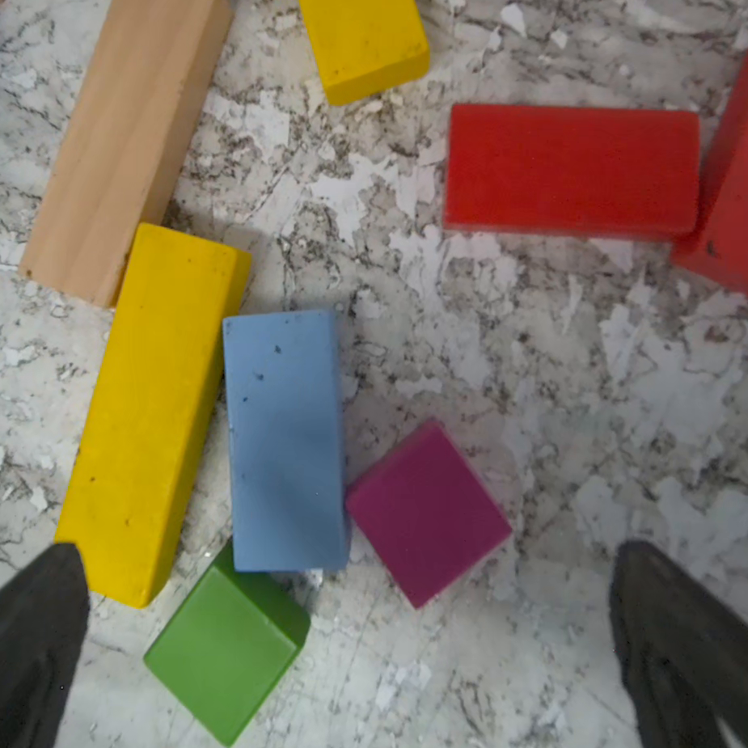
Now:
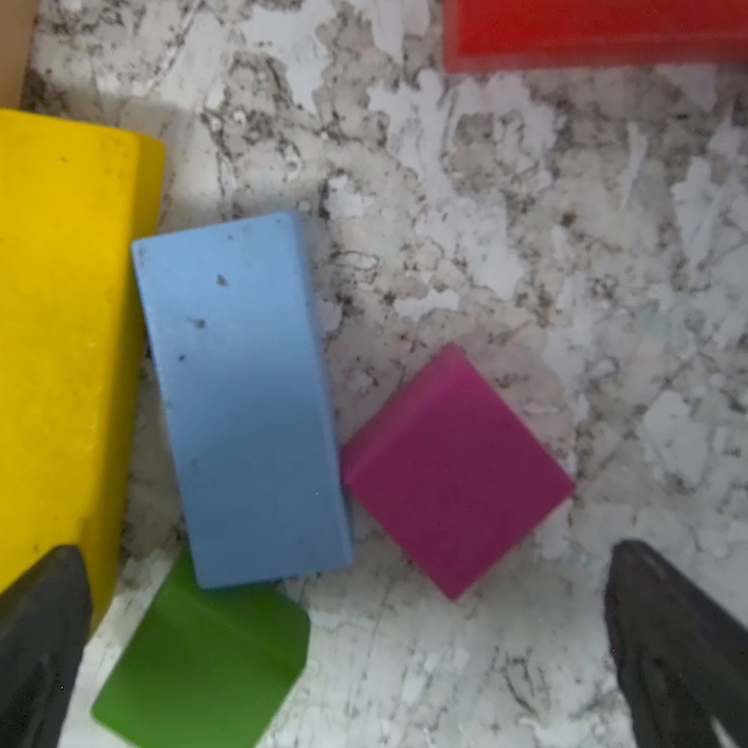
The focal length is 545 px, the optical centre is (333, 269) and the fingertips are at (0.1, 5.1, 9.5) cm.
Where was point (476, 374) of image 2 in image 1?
[450, 443]
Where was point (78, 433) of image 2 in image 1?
[169, 443]
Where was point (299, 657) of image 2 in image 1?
[299, 640]
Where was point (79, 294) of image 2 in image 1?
[185, 349]
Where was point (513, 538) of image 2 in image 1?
[467, 567]
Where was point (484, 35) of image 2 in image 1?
[466, 209]
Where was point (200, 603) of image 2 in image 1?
[233, 586]
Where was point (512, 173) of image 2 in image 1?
[485, 300]
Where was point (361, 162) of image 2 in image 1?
[380, 281]
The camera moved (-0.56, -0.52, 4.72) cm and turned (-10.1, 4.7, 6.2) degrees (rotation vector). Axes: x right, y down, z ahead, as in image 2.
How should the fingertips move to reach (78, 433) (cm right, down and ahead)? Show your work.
In image 1: (169, 443)
Lens distortion: small, but non-square pixels can throw off triangulation
Depth ≈ 9.8 cm
Right of the camera ≈ -4.6 cm
Down from the camera ≈ 2.7 cm
From the fingertips = (right, down, depth) − fingertips = (-4.6, 2.7, 9.8) − (0.1, 5.1, 9.5) = (-4.7, -2.4, 0.3) cm
Between the fingers? no
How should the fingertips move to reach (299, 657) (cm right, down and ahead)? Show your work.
In image 1: (299, 640)
Lens distortion: small
With the camera's turn undone = (299, 640) rotated by (10.1, -4.7, -6.2) degrees = (291, 518)
Shift in y = 518 − 657 = -139 px
Pixels from centre = 518 − 269 = 249 px
Depth = (focal length × move down − pixels from centre × move ahead) ÷ shift = (545 × (-0.52) − 249 × 4.72) ÷ (-139) = (-283.4 − 1175.28) ÷ (-139) = -1458.68 ÷ (-139) = 10.5 cm
Right of the camera ≈ -0.7 cm
Down from the camera ≈ 7.0 cm
From the fingertips = (right, down, depth) − fingertips = (-0.7, 7.0, 10.5) − (0.1, 5.1, 9.5) = (-0.8, 1.9, 1.0) cm
Between the fingers? no
